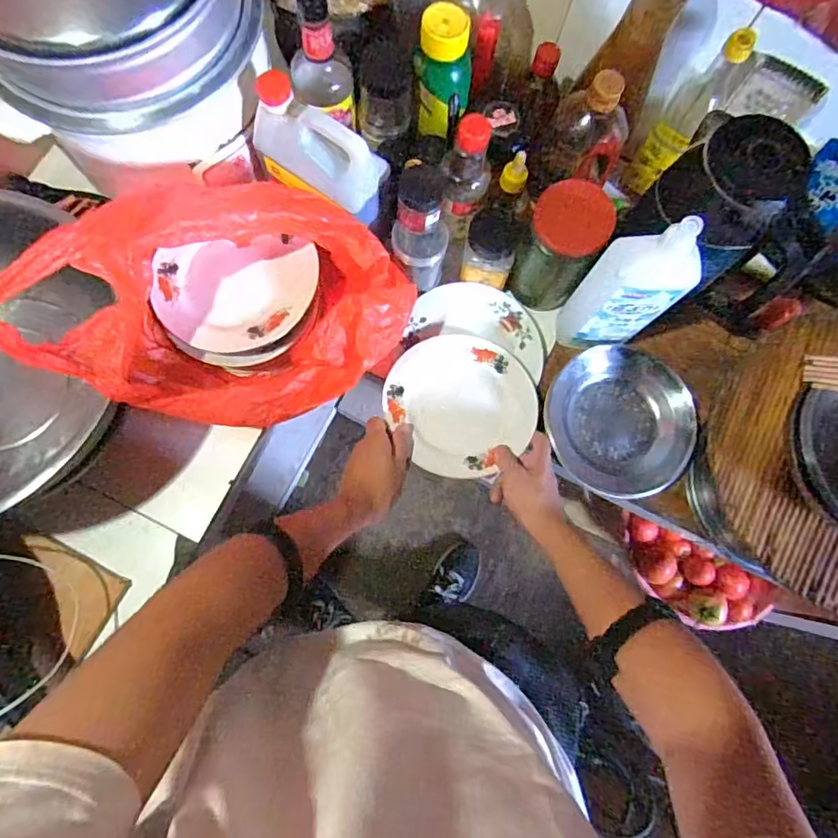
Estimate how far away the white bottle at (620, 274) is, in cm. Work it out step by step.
Endpoints: (557, 343), (703, 224)
True size ≈ 21.7 cm
Size in the image = sqrt((703 - 557)^2 + (343 - 224)^2) = 188 px
Focal length ≈ 540 px
Distance = focal length * true size / size in the image = 540 * 21.7 / 188 = 62.3 cm
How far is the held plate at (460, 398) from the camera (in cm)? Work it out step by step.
Endpoints: (382, 406), (538, 406)
True size ≈ 20.5 cm
Size in the image = 538 - 382 = 156 px
Distance = focal length * true size / size in the image = 540 * 20.5 / 156 = 71.0 cm
